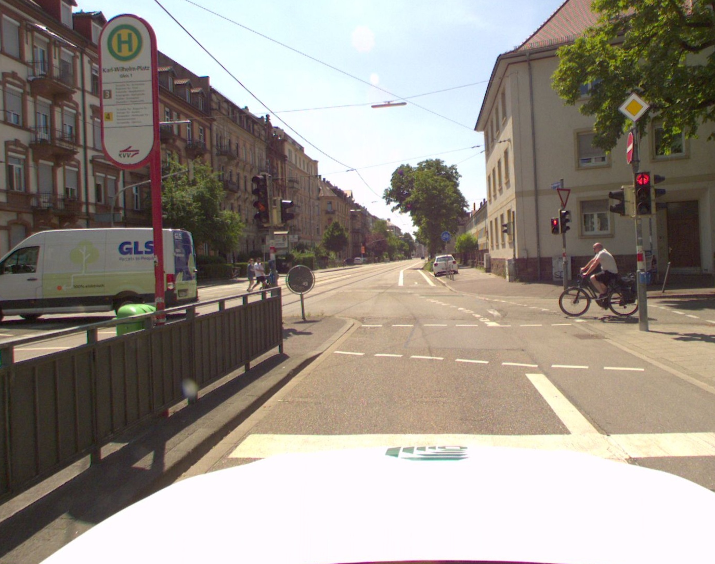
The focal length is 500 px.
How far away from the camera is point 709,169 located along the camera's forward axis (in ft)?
59.4

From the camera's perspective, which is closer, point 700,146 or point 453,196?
point 700,146

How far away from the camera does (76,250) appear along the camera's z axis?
14692 mm

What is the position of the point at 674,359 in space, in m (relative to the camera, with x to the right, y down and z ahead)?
(4.49, 1.09, 6.68)

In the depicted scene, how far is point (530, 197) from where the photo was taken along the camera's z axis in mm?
22052

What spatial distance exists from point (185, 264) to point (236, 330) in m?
8.97

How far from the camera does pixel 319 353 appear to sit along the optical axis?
8.22m

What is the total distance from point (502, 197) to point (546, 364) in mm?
21254

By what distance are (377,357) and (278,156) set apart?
69.9 metres

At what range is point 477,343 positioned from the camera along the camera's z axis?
8.68 meters

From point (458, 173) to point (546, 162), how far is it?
136ft

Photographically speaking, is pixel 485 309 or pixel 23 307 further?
pixel 23 307

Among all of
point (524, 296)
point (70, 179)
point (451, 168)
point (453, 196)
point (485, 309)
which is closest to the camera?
point (485, 309)

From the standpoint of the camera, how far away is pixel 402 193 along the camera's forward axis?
199ft

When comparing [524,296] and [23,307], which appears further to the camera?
[524,296]

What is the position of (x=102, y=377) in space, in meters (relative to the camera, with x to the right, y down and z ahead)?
(-1.80, 0.67, 3.94)

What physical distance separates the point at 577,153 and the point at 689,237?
577 cm

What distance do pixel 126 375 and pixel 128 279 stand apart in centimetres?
1125

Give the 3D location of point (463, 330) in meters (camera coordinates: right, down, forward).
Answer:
(2.21, 0.97, 10.13)

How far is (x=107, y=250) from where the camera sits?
48.1 ft

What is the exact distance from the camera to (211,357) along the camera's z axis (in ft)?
18.6

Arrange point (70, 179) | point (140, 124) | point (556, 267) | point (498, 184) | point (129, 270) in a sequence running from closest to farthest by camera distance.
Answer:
1. point (140, 124)
2. point (129, 270)
3. point (556, 267)
4. point (498, 184)
5. point (70, 179)

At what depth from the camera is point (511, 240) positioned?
24918 millimetres
